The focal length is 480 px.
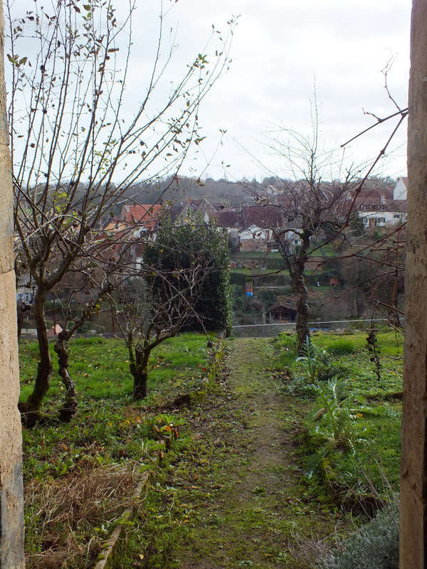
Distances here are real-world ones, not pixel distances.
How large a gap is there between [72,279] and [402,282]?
21.1 ft

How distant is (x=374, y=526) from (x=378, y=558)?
1.29 ft

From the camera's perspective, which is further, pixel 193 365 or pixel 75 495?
pixel 193 365

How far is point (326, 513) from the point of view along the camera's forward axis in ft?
12.0

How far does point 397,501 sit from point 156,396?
13.6ft

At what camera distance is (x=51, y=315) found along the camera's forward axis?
1351cm

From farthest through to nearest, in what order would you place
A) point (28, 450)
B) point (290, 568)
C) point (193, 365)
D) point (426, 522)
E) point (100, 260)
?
point (193, 365) → point (28, 450) → point (100, 260) → point (290, 568) → point (426, 522)

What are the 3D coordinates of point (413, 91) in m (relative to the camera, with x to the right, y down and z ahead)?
(0.56, -0.54, 1.34)

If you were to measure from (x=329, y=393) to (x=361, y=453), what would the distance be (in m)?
1.08

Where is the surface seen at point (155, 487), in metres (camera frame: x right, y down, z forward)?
(-0.48, 1.69, 4.02)

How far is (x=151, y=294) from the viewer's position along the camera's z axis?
9.53 m

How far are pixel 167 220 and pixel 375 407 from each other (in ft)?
15.5

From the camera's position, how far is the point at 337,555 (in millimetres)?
2705

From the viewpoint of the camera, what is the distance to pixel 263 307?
18156mm

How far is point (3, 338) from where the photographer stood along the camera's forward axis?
1479 mm

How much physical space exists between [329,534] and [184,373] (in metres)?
4.87

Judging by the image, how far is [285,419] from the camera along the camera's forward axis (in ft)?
19.4

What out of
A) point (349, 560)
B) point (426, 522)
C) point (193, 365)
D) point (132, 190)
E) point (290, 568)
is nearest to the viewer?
point (426, 522)

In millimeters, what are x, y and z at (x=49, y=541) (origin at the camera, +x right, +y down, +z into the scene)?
(-984, 1544, 2889)

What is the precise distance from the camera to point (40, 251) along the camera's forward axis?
3830 millimetres

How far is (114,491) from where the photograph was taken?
11.4 ft

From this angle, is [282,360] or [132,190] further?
[282,360]
